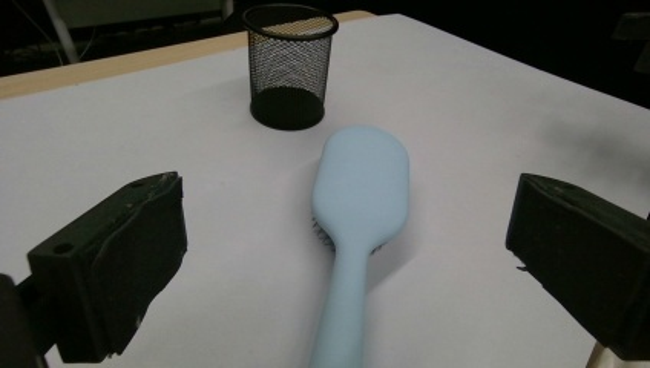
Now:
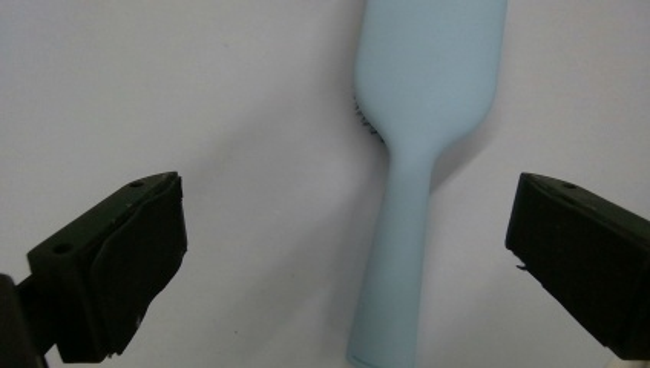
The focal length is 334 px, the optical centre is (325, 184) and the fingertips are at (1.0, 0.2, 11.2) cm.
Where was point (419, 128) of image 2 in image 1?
[356, 227]
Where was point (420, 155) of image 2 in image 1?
[359, 246]
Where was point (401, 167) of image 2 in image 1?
[344, 254]
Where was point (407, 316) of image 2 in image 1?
out of view
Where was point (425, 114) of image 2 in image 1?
[361, 219]
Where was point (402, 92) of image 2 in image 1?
[344, 205]
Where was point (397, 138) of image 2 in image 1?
[342, 235]
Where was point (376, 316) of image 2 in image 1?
out of view
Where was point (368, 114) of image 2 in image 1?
[320, 219]
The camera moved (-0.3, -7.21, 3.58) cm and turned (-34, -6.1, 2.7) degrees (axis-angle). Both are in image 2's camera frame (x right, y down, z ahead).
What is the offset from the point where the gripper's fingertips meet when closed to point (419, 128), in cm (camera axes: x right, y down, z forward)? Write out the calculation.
Match in image 1: (356, 227)
Lens distortion: small
Corrected for the turn = (356, 227) rotated by (34, 6.1, -2.7) degrees = (396, 12)
Parallax in y = 12 − 128 = -116 px
Pixels from centre = 12 − 184 = -172 px
Depth = (focal length × move down − pixels from centre × move ahead) / parallax = (334 × (-7.21) − (-172) × 3.58) / (-116) = (-2408.14 − (-615.76)) / (-116) = -1792.38 / (-116) = 15.5 cm
Right of the camera = (x − centre x) × depth / focal length = (419 − 325) × 15.5 / 334 = 4.4 cm
Down from the camera = (y − centre y) × depth / focal length = (128 − 184) × 15.5 / 334 = -2.6 cm
From the fingertips = (right, down, depth) − fingertips = (4.4, -2.6, 15.5) − (1.0, 0.2, 11.2) = (3.4, -2.8, 4.3) cm
Would closing now pinch that exact spot? no
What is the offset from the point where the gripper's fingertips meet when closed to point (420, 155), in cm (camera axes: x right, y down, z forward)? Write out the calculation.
Match in image 1: (359, 246)
Lens distortion: small
Corrected for the turn = (359, 246) rotated by (34, 6.1, -2.7) degrees = (399, 35)
Parallax in y = 35 − 155 = -120 px
Pixels from centre = 35 − 184 = -149 px
Depth = (focal length × move down − pixels from centre × move ahead) / parallax = (334 × (-7.21) − (-149) × 3.58) / (-120) = (-2408.14 − (-533.42)) / (-120) = -1874.72 / (-120) = 15.6 cm
Right of the camera = (x − centre x) × depth / focal length = (420 − 325) × 15.6 / 334 = 4.4 cm
Down from the camera = (y − centre y) × depth / focal length = (155 − 184) × 15.6 / 334 = -1.4 cm
From the fingertips = (right, down, depth) − fingertips = (4.4, -1.4, 15.6) − (1.0, 0.2, 11.2) = (3.4, -1.6, 4.4) cm
Would closing now pinch that exact spot? no
